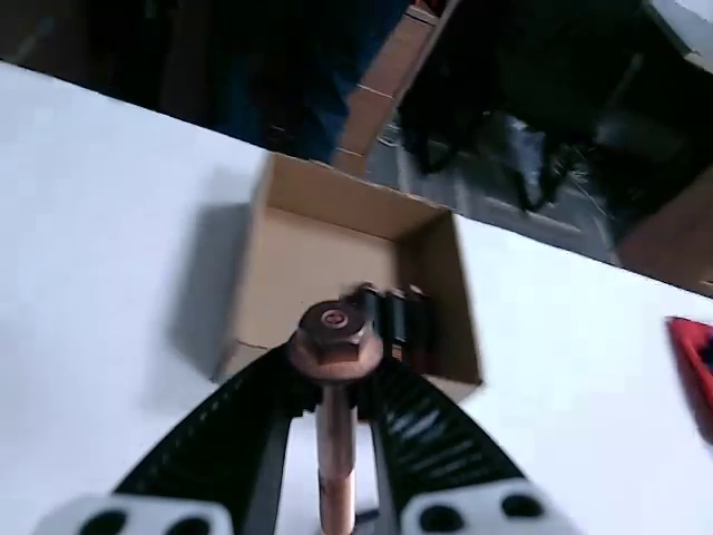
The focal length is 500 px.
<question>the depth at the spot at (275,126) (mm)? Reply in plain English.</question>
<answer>1173 mm, roughly.</answer>
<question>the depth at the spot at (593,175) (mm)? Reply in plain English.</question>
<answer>2332 mm, roughly.</answer>
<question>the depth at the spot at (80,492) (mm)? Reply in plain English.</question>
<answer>232 mm, roughly.</answer>
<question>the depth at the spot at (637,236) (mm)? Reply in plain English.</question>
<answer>1920 mm, roughly.</answer>
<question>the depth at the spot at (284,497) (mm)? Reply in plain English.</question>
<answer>265 mm, roughly.</answer>
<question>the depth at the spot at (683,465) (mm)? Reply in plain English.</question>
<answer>397 mm, roughly.</answer>
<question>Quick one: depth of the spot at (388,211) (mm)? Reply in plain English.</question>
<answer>The camera is 390 mm from the spot at (388,211).</answer>
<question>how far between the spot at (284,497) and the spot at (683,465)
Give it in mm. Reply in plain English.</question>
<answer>Looks like 326 mm.</answer>
